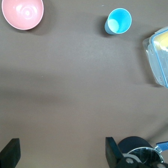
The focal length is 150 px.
Range to the spot at pixel (134,142)?

57.9 cm

the camera and the lone cup near (117,21) more than 130 cm apart? Reply YES or NO.

NO

the camera and the spot at pixel (75,48) less than 100 cm apart? Reply YES or NO.

YES

Could you tell me how far apart the lone cup near (117,21) and the spot at pixel (3,139) really are?

64.8 cm

If I drew a straight line from the spot at pixel (75,48) to the spot at pixel (7,23), how long would it be?

25.9 cm

is the camera less than 100 cm away from the spot at pixel (36,18)
Reply YES or NO.

YES

